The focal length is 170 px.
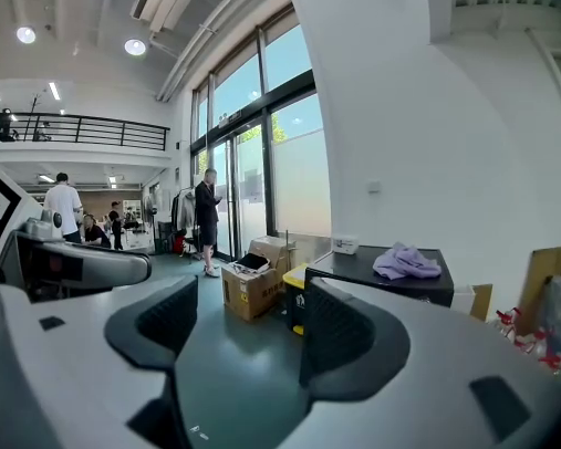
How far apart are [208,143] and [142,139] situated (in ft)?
6.97

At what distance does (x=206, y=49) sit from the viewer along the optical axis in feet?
7.23

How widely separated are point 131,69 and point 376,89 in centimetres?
562.2

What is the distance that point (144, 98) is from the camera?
111.66 inches

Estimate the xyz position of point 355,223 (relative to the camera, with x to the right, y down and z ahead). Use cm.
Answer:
(63.5, 0.6, 138.8)

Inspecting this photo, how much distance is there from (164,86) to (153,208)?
340.4 centimetres

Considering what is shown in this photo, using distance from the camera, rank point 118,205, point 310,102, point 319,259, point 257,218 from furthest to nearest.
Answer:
point 118,205
point 257,218
point 310,102
point 319,259

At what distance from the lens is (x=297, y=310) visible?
4.417 feet

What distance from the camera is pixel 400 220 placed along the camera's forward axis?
1.18 meters

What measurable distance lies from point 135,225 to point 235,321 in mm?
4503

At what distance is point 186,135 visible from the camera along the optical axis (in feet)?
11.07

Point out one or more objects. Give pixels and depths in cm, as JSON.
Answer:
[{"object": "machine", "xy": [386, 279], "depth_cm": 58.0}]

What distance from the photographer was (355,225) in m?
1.39

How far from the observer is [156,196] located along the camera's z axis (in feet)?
12.67

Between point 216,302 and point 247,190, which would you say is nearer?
point 216,302

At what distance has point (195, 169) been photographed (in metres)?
3.64

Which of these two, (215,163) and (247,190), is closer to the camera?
(247,190)

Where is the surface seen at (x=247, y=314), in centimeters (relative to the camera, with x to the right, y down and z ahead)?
(-28.3, 84.2, 146.1)
